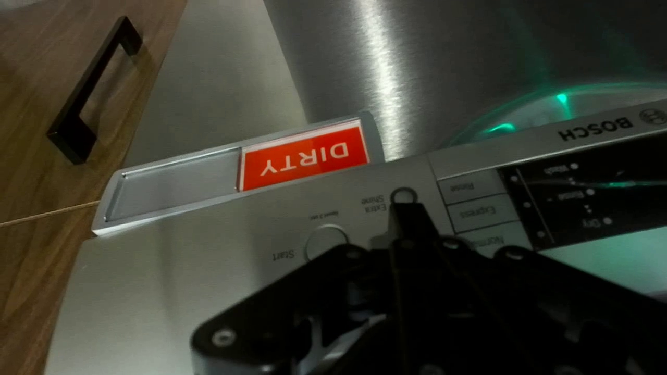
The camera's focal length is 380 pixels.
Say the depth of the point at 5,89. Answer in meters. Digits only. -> 0.460
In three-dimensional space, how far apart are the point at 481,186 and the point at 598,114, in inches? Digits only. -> 3.0
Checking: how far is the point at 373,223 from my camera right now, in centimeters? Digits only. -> 18.4
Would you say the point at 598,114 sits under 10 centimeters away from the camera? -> no
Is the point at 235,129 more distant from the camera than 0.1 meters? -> yes
